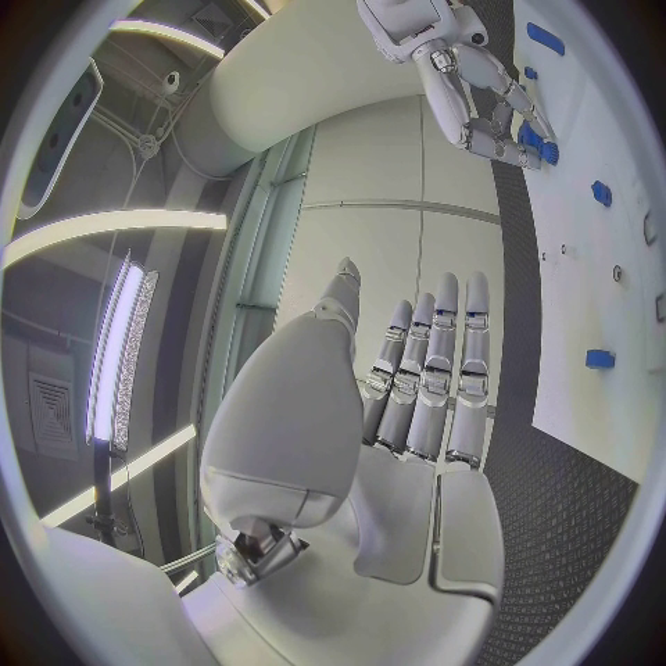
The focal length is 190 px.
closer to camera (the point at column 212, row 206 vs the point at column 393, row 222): The point at column 393, row 222
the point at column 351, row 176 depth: 101.2 centimetres
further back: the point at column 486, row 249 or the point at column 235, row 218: The point at column 235, row 218
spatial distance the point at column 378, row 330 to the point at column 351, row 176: 78.9 centimetres
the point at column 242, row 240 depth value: 154.7 centimetres
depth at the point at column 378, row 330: 91.4 centimetres
